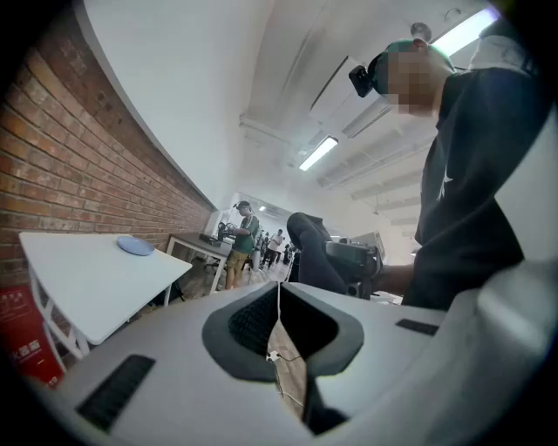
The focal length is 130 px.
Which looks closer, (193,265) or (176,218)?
(176,218)

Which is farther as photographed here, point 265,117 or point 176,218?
point 265,117

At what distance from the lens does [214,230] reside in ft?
10.98

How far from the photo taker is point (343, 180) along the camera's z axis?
3420 millimetres

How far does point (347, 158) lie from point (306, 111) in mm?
1584

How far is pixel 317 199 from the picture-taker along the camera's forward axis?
417.3 cm

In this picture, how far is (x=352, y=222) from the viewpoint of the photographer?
174.31 inches

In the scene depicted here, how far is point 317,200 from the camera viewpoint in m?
4.18

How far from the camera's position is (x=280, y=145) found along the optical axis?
109.98 inches

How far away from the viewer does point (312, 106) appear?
141.9 centimetres

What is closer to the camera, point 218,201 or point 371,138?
point 371,138

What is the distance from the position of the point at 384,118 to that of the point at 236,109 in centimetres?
230.2

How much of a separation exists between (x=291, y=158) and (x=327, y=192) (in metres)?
1.85

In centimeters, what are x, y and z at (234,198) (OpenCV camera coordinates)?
(-142.4, -74.1, 417.0)

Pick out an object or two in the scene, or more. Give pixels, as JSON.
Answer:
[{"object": "plate", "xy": [135, 246]}]

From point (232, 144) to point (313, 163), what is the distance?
167.6 cm

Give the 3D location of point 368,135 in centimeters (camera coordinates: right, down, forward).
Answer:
(166.0, -158.0, 190.7)

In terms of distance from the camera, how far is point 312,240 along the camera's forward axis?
7.08 inches
